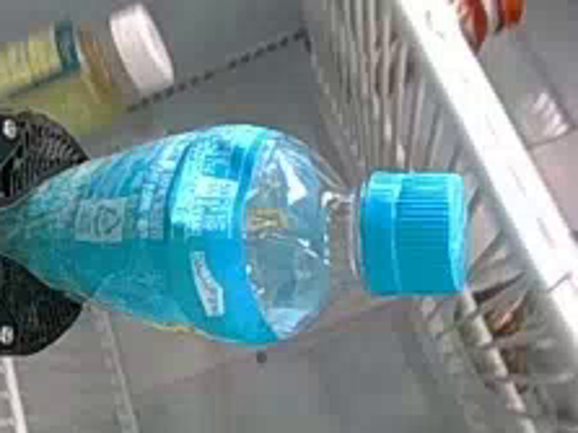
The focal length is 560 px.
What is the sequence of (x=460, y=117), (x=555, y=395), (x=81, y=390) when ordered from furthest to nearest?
(x=81, y=390) > (x=555, y=395) > (x=460, y=117)

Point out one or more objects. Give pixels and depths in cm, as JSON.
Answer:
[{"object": "bottle", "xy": [216, 234], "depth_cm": 12.5}]

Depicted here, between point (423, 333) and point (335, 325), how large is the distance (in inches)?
3.08

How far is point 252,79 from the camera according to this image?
574mm

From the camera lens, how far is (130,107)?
11.49 inches

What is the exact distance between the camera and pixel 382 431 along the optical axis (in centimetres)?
49.4

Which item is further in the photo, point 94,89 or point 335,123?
point 335,123

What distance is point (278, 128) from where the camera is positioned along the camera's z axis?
57.1 cm

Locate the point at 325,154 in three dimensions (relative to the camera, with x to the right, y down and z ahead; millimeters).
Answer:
(34, -61, 561)

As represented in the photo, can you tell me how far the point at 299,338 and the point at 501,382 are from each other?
0.255 metres

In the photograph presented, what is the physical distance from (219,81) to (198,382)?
0.979 feet

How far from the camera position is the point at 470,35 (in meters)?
0.397

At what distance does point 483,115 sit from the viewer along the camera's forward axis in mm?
173

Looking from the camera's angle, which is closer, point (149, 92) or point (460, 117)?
point (460, 117)

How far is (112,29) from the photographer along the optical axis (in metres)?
0.273

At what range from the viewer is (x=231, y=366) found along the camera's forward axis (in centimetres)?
52.2

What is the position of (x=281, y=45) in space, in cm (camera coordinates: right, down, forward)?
(-0.9, -17.1, 56.6)

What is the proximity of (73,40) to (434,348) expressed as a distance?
1.238 feet
